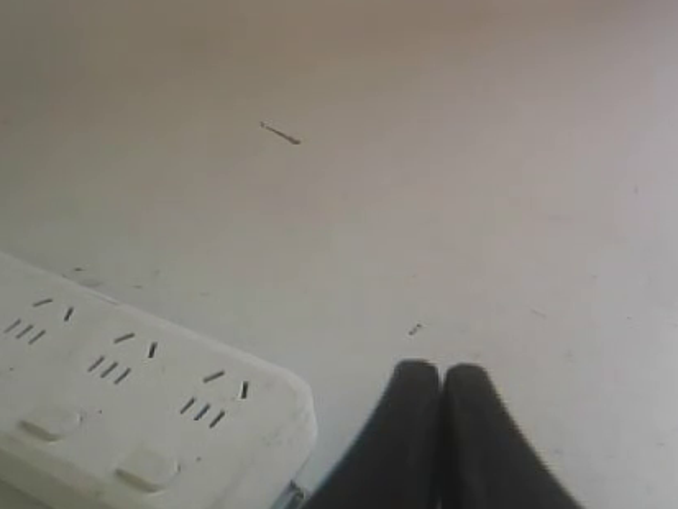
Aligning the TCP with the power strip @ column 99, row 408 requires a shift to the left.
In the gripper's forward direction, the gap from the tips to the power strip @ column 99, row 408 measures 10.2 cm.
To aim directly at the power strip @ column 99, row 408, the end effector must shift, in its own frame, down.
